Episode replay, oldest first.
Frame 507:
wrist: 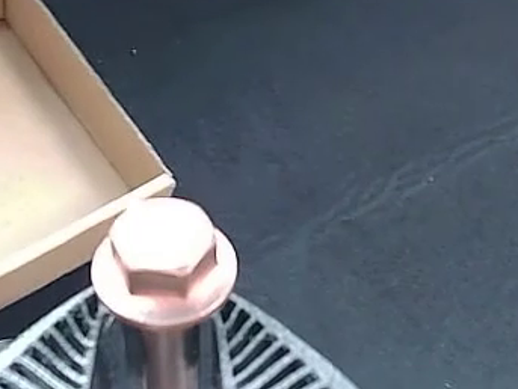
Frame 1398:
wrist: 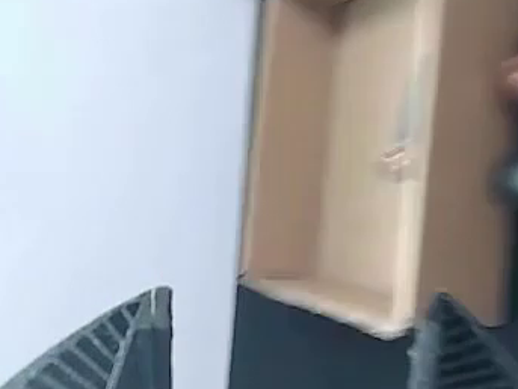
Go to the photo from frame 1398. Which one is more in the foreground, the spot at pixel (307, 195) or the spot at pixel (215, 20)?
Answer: The spot at pixel (307, 195).
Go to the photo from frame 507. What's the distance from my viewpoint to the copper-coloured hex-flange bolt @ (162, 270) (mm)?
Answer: 103 millimetres.
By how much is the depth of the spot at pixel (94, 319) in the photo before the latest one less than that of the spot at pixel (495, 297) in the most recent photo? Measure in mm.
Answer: 136 millimetres.
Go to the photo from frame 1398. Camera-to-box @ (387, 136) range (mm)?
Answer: 335 millimetres.
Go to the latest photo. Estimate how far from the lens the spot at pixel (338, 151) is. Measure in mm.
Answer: 378 millimetres.
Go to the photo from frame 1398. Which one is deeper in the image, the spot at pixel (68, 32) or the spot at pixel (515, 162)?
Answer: The spot at pixel (68, 32).
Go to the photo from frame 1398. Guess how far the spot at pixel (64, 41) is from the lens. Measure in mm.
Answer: 488 millimetres.
